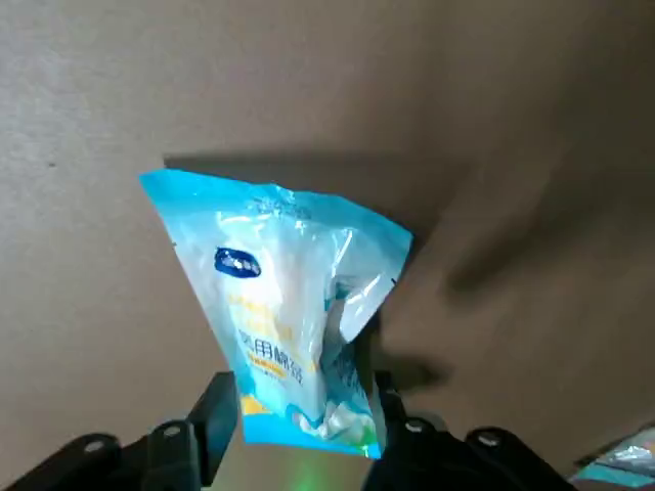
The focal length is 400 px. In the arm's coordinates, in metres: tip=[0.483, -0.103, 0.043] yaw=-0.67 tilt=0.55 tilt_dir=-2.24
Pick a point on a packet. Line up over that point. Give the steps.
Packet: at (291, 308)
Going straight down, the gripper lands at: (308, 361)
Error right in the picture: about -0.006 m
Error up in the picture: about 0.019 m
Picture right, in the arm's axes = (cos(yaw), sin(yaw)) = (cos(-0.67), sin(-0.67)) = (0.784, -0.621)
Picture up, in the arm's axes = (-sin(yaw), cos(yaw)) = (0.621, 0.784)
Move = error right * picture right + error up * picture up = -0.006 * (0.784, -0.621) + 0.019 * (0.621, 0.784) = (0.007, 0.019) m
Target = tip + move = (0.483, -0.103) + (0.007, 0.019) = (0.490, -0.084) m
Length of the move = sqrt(0.007^2 + 0.019^2) = 0.02025 m
Lined up before moving (within 0.02 m)? 0.02025 >= 0.02, so no
